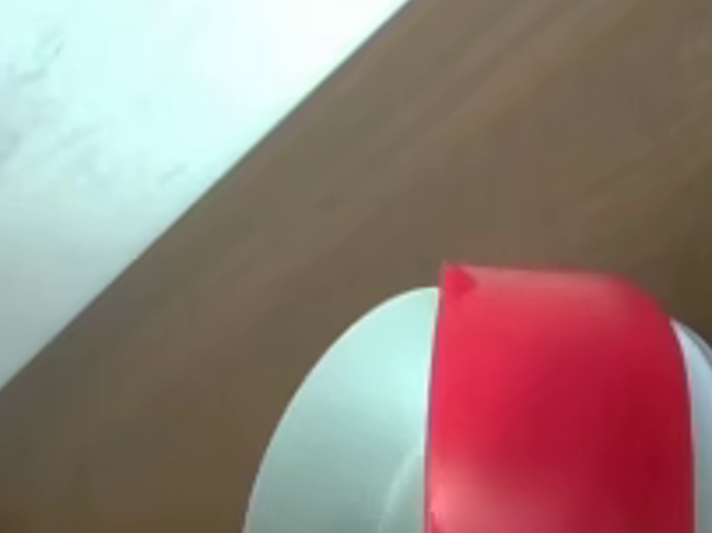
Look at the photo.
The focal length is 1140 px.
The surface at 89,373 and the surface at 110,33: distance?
Around 25.0 cm, point to point.
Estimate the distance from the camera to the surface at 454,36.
That's 59.6 cm.
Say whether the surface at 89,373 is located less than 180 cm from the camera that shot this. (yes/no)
Yes.
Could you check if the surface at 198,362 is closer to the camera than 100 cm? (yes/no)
Yes.
